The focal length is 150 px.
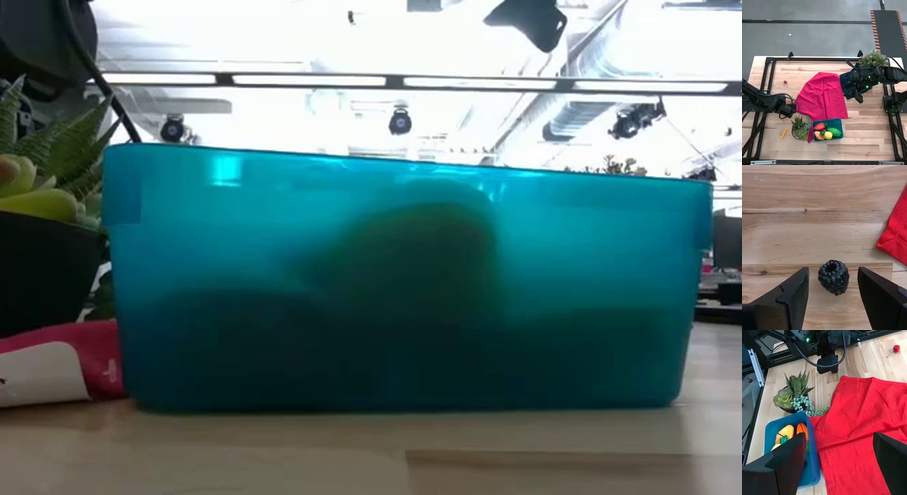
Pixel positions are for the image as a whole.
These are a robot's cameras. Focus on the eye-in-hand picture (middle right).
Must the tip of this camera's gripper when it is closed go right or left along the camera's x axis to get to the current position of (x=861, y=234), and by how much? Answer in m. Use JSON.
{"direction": "right", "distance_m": 0.020}

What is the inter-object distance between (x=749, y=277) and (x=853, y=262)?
0.089m

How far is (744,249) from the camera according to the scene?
11.8 cm

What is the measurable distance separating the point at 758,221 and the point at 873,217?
0.089 meters

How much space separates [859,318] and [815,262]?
2.66 inches

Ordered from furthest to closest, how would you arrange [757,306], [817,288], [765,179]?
[817,288]
[765,179]
[757,306]

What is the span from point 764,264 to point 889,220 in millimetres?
106

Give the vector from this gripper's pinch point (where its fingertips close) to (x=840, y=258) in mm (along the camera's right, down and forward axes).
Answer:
(4, -11, 12)

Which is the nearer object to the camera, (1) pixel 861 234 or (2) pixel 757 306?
(2) pixel 757 306

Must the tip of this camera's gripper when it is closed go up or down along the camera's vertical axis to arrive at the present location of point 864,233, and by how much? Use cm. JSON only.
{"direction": "up", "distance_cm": 3.1}

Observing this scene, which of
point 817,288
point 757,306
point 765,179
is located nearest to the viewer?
point 757,306

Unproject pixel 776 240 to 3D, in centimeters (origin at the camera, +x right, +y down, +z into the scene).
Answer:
(-3.8, -0.6, 11.8)

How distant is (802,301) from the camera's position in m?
0.084

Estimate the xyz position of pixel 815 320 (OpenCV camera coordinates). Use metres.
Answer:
(-0.008, 0.067, 0.135)

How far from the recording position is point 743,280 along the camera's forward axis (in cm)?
12.4

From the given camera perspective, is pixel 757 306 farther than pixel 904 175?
No

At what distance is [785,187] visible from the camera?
0.109 metres

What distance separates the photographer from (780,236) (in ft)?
0.384

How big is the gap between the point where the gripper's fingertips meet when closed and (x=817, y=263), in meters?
0.021

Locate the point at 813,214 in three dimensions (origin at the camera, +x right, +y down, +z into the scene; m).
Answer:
(-0.009, -0.025, 0.114)

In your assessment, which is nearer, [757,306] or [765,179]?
[757,306]

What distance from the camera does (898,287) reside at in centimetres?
7.4

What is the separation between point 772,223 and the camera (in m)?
0.115

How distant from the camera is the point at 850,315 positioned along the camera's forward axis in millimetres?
134

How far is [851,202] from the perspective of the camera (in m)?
0.112

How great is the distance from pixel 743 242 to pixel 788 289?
0.072m
